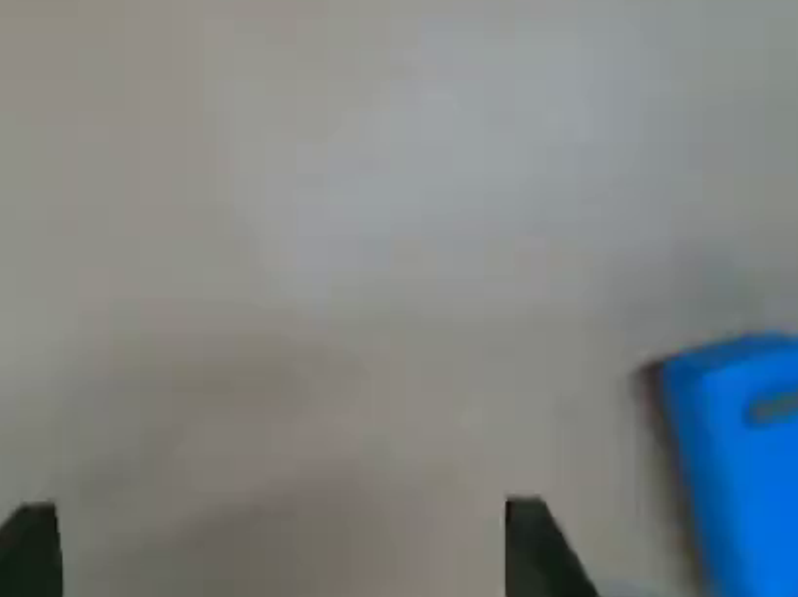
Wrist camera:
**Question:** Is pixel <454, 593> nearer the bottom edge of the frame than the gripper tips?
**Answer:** Yes.

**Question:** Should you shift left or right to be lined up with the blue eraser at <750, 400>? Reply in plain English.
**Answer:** For alignment with the blue eraser at <750, 400>, the direction of travel is right.

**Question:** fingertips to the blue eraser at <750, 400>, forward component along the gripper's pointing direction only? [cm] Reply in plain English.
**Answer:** The along-axis distance from the fingertips to the blue eraser at <750, 400> works out to 11.7 centimeters.

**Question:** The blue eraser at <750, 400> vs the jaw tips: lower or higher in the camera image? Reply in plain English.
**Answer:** In the camera image, the blue eraser at <750, 400> appears higher than the jaw tips.

